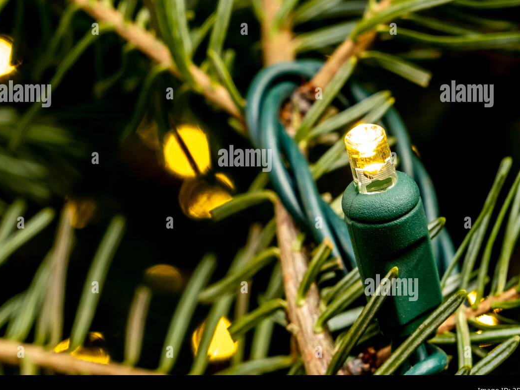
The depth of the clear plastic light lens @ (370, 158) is 10.3 cm.
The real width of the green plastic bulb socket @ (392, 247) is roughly 0.9 cm.
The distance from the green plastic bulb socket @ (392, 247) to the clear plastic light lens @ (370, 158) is 1.1 cm.
